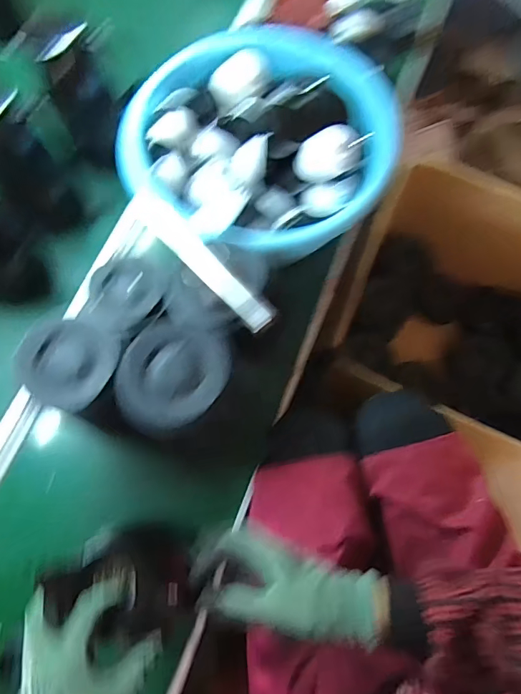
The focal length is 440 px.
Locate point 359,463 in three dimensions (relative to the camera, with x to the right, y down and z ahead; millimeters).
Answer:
(134, 158, 594)

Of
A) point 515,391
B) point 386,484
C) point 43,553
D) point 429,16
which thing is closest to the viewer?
point 386,484

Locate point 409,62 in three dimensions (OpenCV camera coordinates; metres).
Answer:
(0.292, -0.557, 0.859)

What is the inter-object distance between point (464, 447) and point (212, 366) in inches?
13.50

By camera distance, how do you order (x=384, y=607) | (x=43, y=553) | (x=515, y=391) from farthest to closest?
(x=515, y=391)
(x=43, y=553)
(x=384, y=607)

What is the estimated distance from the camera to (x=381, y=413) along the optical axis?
63.2 cm

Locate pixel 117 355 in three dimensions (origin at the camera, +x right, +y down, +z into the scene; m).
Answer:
(-0.167, 0.010, 0.509)

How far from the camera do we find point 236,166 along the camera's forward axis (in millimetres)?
635

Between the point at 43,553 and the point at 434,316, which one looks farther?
the point at 434,316

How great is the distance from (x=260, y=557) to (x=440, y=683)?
16.7 cm

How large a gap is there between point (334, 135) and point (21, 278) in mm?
521

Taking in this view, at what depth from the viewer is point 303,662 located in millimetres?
472

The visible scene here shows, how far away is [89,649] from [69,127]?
68.3cm

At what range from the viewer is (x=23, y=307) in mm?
723

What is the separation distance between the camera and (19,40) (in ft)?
1.921

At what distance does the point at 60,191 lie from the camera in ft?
2.325

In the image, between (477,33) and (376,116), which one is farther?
(477,33)

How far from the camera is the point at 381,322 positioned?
1156 mm

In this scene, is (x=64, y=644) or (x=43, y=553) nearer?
(x=64, y=644)

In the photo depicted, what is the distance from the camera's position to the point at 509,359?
109.4 centimetres

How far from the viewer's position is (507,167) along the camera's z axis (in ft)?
6.194

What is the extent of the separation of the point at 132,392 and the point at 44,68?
18.87 inches

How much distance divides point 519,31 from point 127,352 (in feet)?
3.949
